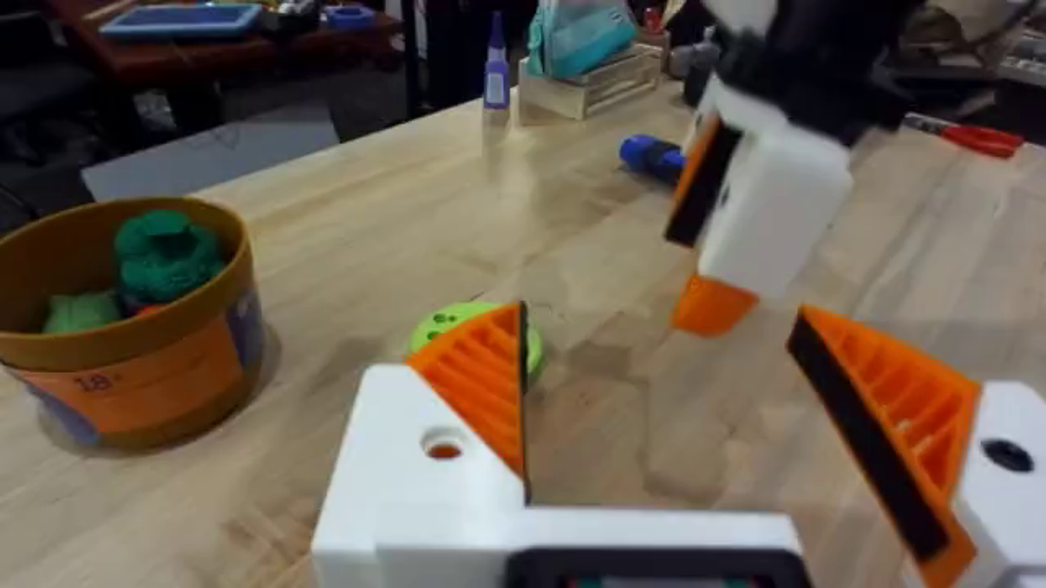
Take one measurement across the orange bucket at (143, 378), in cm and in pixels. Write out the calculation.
Actual size: about 15.6 cm
Edge pixels: (121, 201), (140, 447)
Size in pixels = sqrt((140 - 121)^2 + (447 - 201)^2) = 247 px
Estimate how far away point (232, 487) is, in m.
0.330
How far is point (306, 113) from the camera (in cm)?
162.8
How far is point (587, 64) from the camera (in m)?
0.747
